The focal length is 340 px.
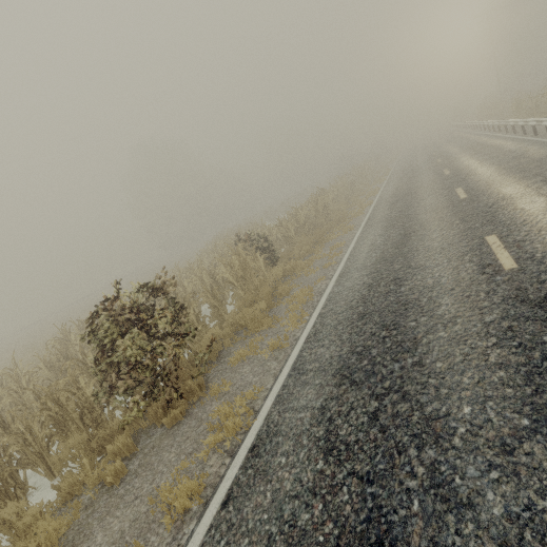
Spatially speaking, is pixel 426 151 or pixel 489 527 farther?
pixel 426 151

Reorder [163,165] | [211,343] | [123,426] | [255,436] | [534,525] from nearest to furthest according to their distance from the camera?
[534,525] < [255,436] < [123,426] < [211,343] < [163,165]

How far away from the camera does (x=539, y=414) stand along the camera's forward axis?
2.89 metres

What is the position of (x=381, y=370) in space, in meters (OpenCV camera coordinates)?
(1.40, 1.25, 4.44)

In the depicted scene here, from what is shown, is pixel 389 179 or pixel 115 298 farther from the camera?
pixel 389 179

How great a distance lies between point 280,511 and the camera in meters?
3.27

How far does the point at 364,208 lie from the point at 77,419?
15.2m

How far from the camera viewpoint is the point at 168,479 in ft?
15.8

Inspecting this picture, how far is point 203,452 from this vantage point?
188 inches

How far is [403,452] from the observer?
3184 millimetres

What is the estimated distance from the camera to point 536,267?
4.92 metres

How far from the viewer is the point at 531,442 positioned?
8.92ft

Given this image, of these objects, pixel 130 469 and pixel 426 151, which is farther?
pixel 426 151

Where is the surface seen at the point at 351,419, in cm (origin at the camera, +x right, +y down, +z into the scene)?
(88, 164, 390)

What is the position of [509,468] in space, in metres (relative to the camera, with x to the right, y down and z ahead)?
(1.79, 1.47, 2.62)

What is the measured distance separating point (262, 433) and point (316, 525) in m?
1.60

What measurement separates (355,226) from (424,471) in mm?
12810

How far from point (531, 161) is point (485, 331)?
9.82 meters

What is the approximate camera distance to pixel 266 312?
9497 mm

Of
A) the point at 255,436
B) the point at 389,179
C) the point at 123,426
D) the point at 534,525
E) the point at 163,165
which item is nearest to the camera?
the point at 534,525
